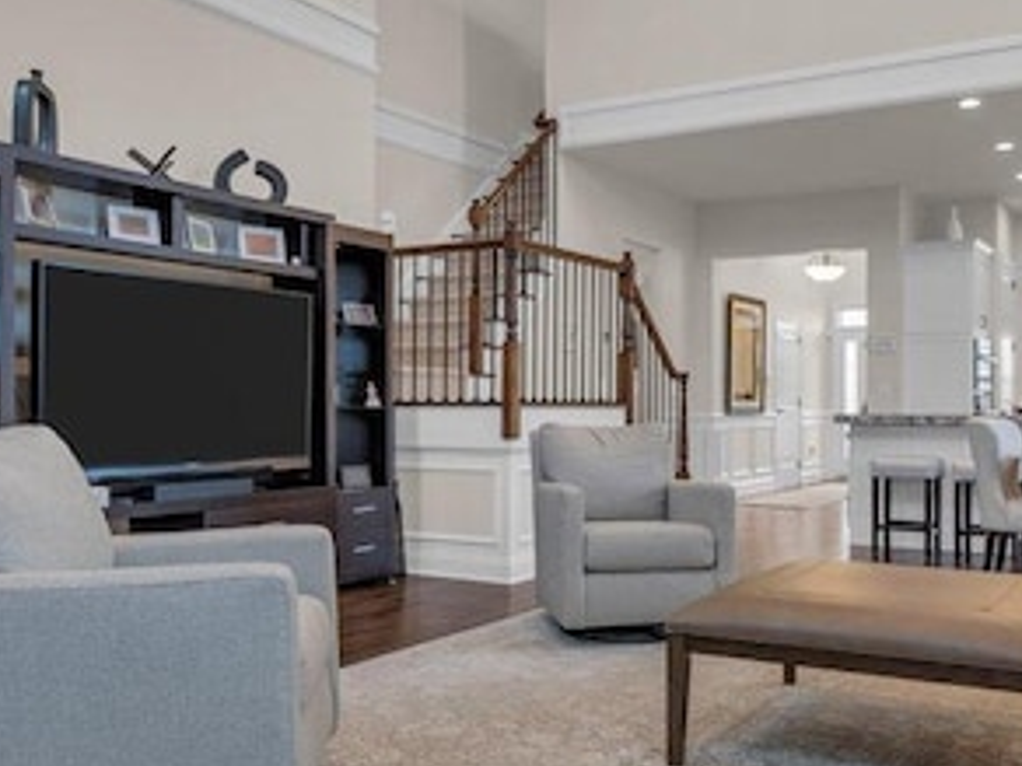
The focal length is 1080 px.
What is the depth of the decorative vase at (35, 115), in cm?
424.2
